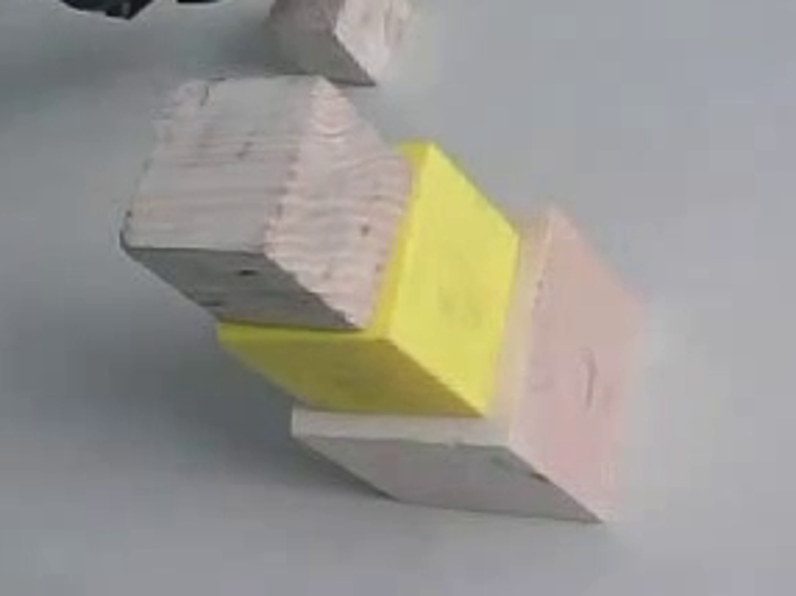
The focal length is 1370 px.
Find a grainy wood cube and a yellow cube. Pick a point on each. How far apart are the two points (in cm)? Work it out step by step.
Grainy wood cube: at (271, 201), depth: about 32.7 cm
Yellow cube: at (424, 355), depth: about 37.0 cm
Offset in the image plane: about 5.4 cm
Depth offset = 37.0 - 32.7 = 4.3 cm
Straight-line distance = sqrt(offset in the image plane^2 + depth offset^2) = sqrt(5.4^2 + 4.3^2) = 6.9 cm
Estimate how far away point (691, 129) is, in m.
0.501
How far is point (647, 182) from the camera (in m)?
0.501
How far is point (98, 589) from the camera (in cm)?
55.8
